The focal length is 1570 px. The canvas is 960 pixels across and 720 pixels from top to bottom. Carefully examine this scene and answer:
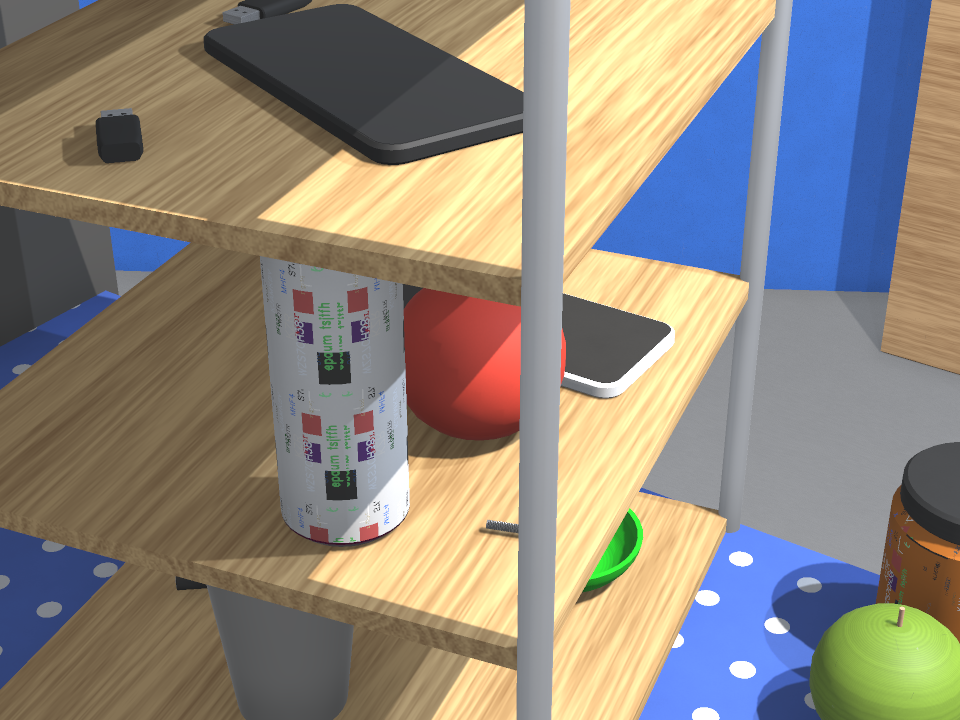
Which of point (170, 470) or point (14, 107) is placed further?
point (170, 470)

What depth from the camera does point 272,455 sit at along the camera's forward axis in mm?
688

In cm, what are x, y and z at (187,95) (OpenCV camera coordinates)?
(-11.9, -10.8, 63.9)

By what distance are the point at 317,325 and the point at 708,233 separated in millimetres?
2541

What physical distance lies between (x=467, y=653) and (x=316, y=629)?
150 mm

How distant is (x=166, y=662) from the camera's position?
2.625ft

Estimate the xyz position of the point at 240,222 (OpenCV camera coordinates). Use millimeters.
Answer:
(-82, -47, 536)

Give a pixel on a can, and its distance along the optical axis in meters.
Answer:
(337, 401), 0.591 meters

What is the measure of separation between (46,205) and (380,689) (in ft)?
1.08

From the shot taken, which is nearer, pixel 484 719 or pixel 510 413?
pixel 510 413

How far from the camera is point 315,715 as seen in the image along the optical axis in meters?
0.75

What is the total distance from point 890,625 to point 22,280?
2.148 ft

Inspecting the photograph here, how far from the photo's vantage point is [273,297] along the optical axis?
0.58 meters

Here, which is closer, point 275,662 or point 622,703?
point 275,662

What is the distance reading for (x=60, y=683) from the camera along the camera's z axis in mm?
787

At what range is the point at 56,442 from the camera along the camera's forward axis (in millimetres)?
697

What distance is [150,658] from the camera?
80.3cm

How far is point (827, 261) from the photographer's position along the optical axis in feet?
10.06
